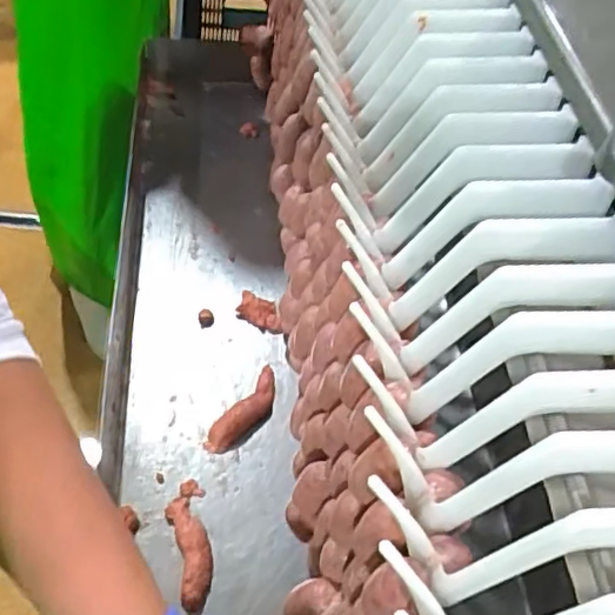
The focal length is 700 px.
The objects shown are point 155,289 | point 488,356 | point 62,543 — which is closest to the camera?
point 62,543

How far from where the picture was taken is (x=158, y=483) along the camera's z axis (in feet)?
2.328

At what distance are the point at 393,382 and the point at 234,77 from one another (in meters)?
0.808

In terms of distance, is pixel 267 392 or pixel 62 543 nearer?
pixel 62 543

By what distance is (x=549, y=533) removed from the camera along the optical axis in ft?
1.128

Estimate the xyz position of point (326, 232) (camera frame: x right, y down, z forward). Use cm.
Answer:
(1.5, -6.4, 60.4)

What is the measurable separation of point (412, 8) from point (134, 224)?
1.568 ft

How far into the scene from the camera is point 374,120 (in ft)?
2.070

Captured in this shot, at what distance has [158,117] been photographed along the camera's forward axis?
109.0cm

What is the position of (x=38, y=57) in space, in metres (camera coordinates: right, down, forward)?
(-0.464, -0.430, 1.178)

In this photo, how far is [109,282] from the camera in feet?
4.728

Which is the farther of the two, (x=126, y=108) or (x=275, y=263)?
(x=126, y=108)

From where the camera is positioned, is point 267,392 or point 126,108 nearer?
point 267,392

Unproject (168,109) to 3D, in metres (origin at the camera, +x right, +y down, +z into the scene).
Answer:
(-0.218, -0.309, 1.085)

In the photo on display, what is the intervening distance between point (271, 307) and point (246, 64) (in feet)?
1.529

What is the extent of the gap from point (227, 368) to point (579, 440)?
500 millimetres

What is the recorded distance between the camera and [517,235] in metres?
0.461

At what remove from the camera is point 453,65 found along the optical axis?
573mm

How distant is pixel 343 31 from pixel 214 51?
0.419 m

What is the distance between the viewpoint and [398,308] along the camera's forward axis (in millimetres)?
509

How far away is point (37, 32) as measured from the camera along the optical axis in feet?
3.765

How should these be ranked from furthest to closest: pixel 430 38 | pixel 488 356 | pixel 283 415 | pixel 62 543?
pixel 283 415, pixel 430 38, pixel 488 356, pixel 62 543

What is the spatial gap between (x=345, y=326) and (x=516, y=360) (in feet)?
0.453
